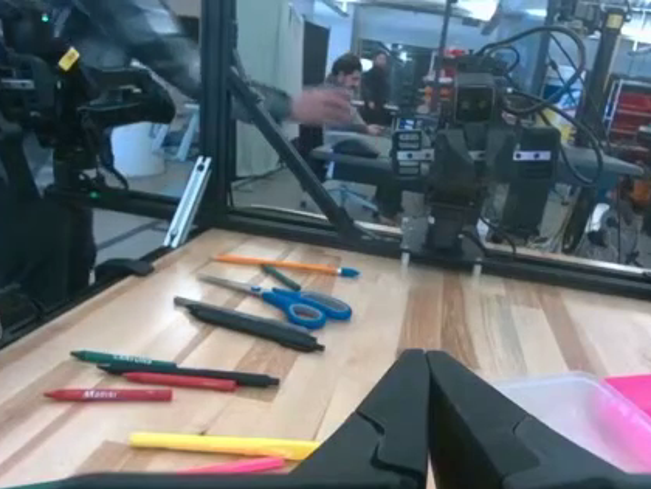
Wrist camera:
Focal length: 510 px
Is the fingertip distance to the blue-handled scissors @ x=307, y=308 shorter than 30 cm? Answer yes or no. no
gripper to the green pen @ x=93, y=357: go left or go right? left
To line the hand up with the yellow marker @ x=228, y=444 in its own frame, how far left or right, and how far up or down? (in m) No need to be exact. left: 0.11 m, down: 0.16 m
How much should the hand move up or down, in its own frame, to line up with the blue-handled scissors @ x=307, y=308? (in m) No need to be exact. down: 0.16 m
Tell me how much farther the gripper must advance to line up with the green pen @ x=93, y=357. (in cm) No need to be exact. approximately 27 cm
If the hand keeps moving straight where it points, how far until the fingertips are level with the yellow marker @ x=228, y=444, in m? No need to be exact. approximately 0.18 m
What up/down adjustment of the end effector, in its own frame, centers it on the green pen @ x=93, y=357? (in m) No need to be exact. down: 0.15 m
